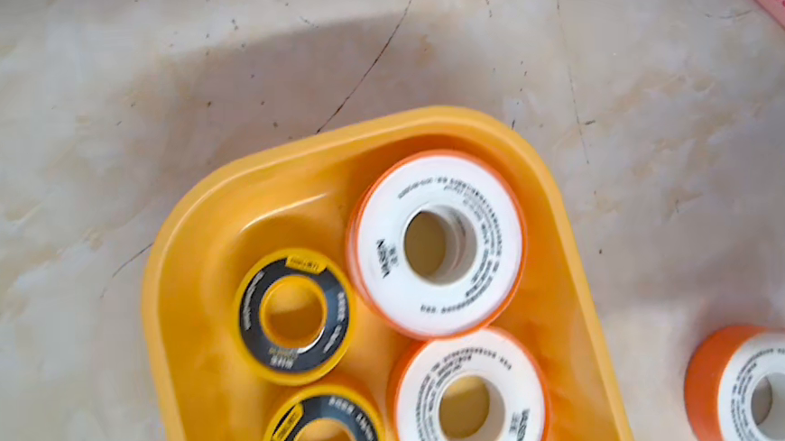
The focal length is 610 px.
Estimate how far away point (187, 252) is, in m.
0.228
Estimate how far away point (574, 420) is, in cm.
26.1
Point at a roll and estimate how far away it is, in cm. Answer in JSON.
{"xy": [437, 228], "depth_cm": 26.7}
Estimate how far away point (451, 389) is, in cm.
27.7
